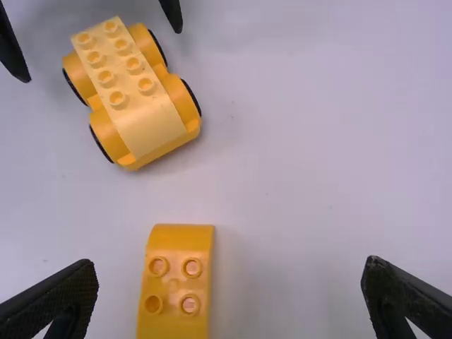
Position of the car w.r.t. the fingertips, camera axes x right, y forward, z up, in m.
Answer: (-0.051, 0.050, 0.075)
